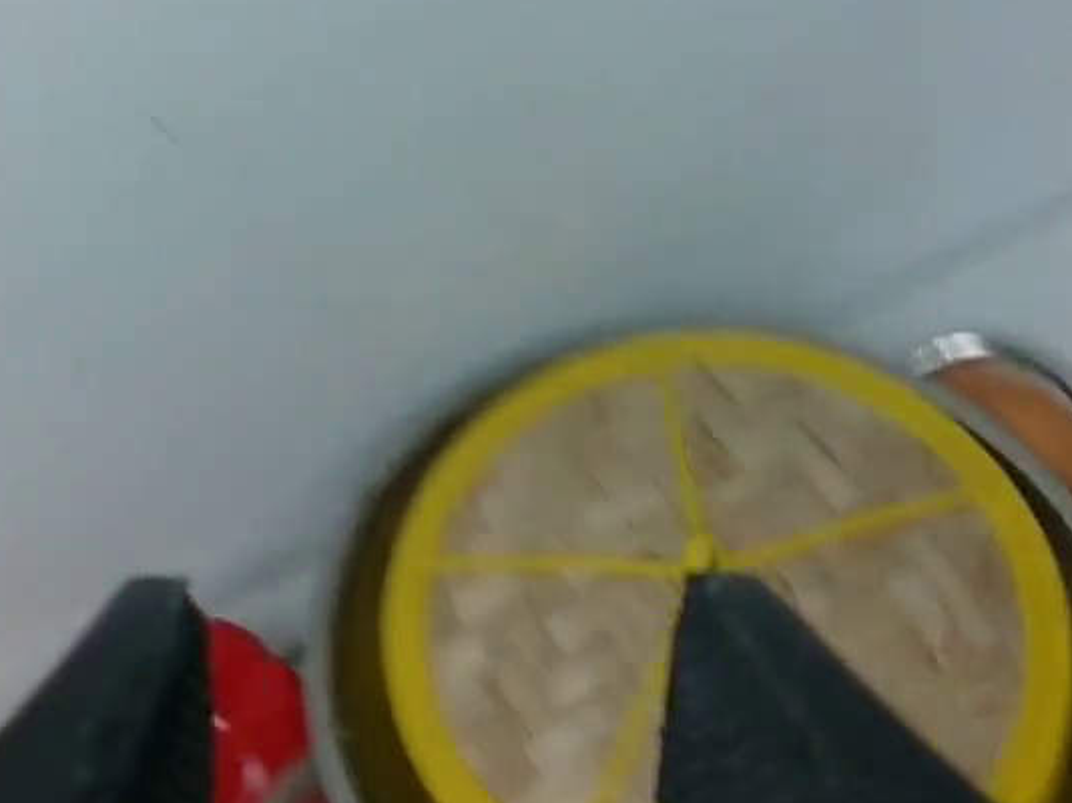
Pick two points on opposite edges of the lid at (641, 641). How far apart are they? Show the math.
Physical size ≈ 22.5 cm
Edge pixels: (395, 721), (1031, 516)
Size in the image = √((1031 − 395)² + (721 − 516)²) = 668 px
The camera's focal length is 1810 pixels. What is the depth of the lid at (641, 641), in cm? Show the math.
Distance from the camera = focal length × physical size ÷ size in the image = 1810 × 22.5 ÷ 668 = 61.0 cm
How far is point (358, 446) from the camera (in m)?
0.656
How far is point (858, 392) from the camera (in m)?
0.653
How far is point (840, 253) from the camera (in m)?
0.696
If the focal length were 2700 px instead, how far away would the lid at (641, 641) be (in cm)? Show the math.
Distance from the camera = focal length × physical size ÷ size in the image = 2700 × 22.5 ÷ 668 = 90.9 cm
